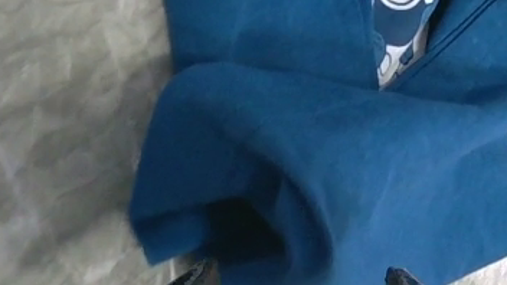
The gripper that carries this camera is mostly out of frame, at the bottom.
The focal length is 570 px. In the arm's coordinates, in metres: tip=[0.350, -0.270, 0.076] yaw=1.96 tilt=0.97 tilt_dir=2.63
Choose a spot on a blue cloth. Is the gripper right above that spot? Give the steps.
Blue cloth: pixel (285, 170)
Where the gripper would land: (292, 274)
Error right in the picture ≈ -0.001 m
Error up in the picture ≈ 0.030 m
Picture right, in the arm's axes = (cos(yaw), sin(yaw)) = (cos(1.96), sin(1.96)) = (-0.379, 0.925)
Picture up, in the arm's axes = (-sin(yaw), cos(yaw)) = (-0.925, -0.379)
Move = error right · picture right + error up · picture up = -0.001 · (-0.379, 0.925) + 0.030 · (-0.925, -0.379) = (-0.027, -0.012) m
New position = tip + move = (0.350, -0.270) + (-0.027, -0.012) = (0.323, -0.282) m
Distance to move = √((-0.027)² + (-0.012)²) = 0.030 m
Lined up (within 0.02 m)? 0.030 ≥ 0.02, so no
